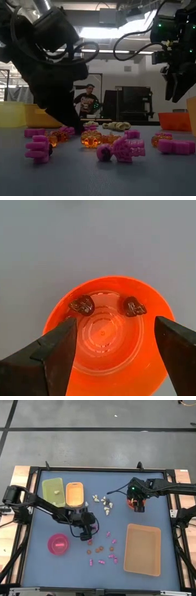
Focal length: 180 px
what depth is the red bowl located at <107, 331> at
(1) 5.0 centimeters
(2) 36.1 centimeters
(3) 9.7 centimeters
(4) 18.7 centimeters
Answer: (4) 18.7 centimeters
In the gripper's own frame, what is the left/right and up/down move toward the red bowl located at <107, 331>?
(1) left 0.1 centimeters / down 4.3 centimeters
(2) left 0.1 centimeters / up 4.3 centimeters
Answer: (1) left 0.1 centimeters / down 4.3 centimeters
